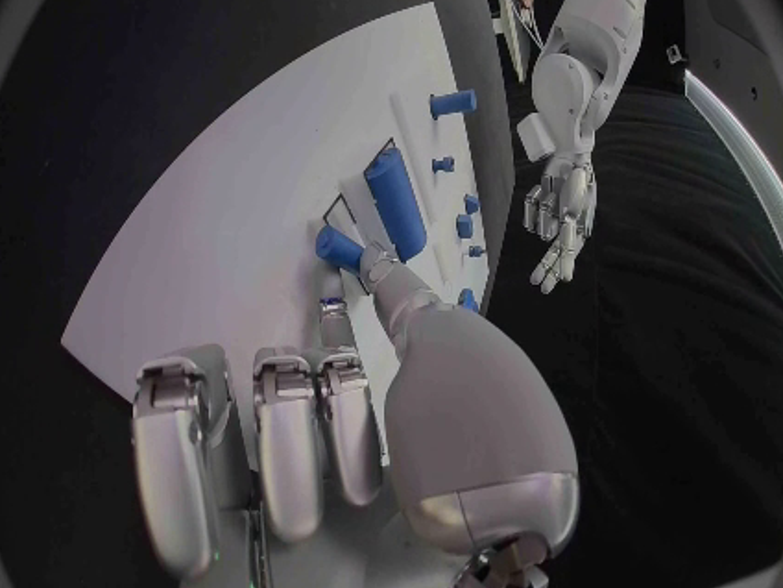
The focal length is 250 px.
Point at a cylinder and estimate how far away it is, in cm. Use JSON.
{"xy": [388, 180], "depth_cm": 14.2}
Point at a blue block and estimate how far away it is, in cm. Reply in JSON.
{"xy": [457, 102], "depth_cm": 19.2}
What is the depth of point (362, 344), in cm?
18.7
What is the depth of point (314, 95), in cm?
12.0
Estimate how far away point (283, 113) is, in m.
0.109
